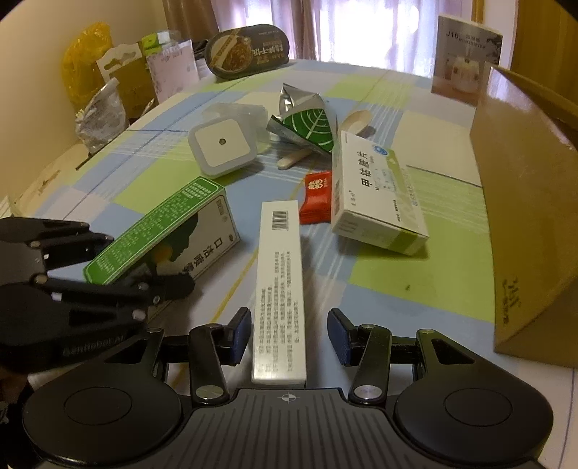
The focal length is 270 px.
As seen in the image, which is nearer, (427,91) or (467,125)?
(467,125)

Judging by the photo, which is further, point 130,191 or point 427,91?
point 427,91

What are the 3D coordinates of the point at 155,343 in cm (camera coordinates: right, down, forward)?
(-4.3, 3.0, 7.8)

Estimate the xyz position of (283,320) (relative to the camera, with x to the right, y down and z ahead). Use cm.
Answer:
(-0.2, 3.2, 12.0)

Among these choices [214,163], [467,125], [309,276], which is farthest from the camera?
[467,125]

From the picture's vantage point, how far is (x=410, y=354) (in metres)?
0.09

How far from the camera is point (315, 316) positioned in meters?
0.17

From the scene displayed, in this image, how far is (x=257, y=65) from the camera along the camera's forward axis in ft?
1.73

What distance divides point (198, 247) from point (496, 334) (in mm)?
224

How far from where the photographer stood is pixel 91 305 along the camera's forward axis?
0.10 meters

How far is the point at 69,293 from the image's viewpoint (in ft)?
0.33

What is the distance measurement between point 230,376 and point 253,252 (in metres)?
0.10

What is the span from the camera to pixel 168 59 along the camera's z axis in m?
0.93

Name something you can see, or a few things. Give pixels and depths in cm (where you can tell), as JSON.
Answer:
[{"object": "white box", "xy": [280, 288], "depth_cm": 13.0}, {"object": "wooden spoon", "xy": [356, 120], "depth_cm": 31.7}, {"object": "oval food tub", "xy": [247, 50], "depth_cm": 49.7}, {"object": "foil pouch", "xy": [307, 122], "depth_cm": 26.9}, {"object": "open carton", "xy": [523, 201]}, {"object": "red packet", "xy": [318, 196], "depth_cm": 22.6}]

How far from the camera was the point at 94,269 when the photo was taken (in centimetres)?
14.1

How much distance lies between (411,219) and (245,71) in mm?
552

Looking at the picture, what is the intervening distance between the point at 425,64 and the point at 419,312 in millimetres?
1447

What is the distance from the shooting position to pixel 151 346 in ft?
0.24
